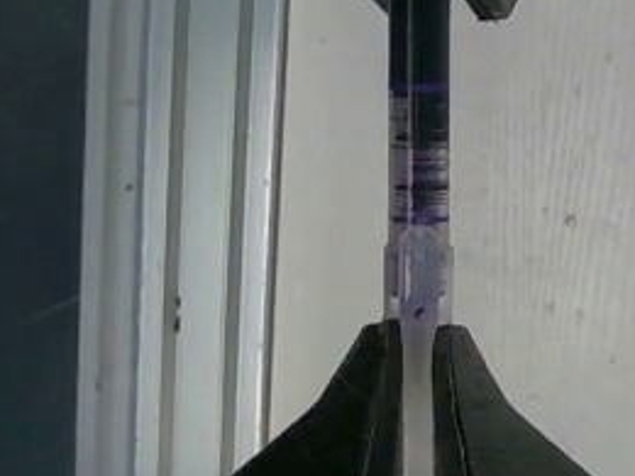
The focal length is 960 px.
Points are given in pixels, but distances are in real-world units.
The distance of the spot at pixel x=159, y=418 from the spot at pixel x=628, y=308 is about 19.8 centimetres.
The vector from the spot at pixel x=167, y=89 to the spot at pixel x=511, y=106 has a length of 14.1 centimetres.
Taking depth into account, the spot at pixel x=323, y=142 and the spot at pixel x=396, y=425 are 26.8 centimetres apart.
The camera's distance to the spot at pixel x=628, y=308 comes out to 32.3 centimetres.
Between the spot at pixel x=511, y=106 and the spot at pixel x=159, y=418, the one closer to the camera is the spot at pixel x=511, y=106.
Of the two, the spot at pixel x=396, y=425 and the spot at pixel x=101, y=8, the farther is the spot at pixel x=101, y=8.
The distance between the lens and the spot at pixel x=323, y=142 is 36.7 centimetres.
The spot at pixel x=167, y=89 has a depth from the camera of 39.1 centimetres.
